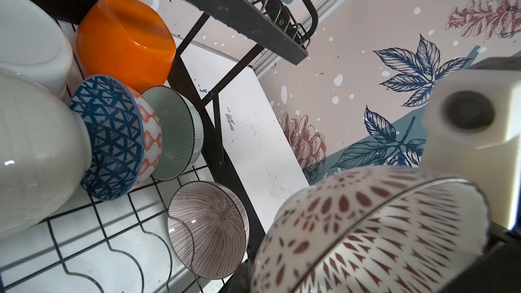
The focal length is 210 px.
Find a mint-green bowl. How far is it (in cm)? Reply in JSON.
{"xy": [174, 134], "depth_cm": 26.6}
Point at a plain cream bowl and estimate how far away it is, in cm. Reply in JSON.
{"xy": [19, 153], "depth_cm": 12.2}
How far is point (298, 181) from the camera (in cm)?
66.6
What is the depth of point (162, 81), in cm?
32.0
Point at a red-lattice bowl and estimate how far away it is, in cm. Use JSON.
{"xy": [152, 144], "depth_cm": 19.6}
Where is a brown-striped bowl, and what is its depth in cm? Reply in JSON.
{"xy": [210, 232], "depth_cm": 28.7}
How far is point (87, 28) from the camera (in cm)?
25.7
